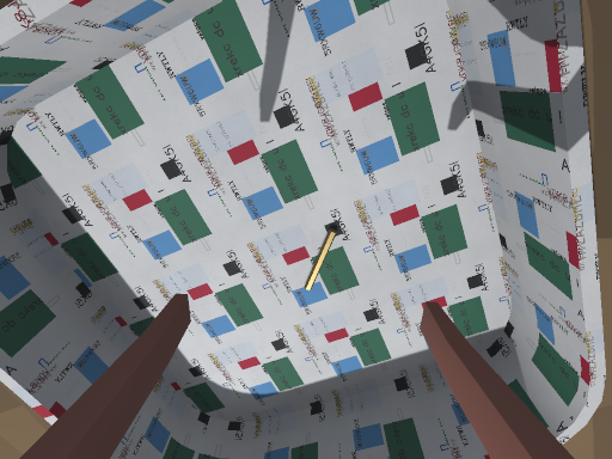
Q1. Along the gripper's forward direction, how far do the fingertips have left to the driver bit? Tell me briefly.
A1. Something like 0.085 meters.

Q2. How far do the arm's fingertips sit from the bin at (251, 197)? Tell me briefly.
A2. Estimated at 0.097 meters.

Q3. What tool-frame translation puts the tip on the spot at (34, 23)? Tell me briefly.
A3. Should be 0.086 meters left, 0.100 meters up and 0.014 meters forward.

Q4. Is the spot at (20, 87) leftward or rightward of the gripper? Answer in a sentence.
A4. I'd say left.

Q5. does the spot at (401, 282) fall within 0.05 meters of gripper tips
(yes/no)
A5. No.

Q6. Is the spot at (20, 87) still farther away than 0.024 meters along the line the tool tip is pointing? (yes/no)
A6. Yes.

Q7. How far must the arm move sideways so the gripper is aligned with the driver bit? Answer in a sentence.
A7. It comes to 0.009 meters right.

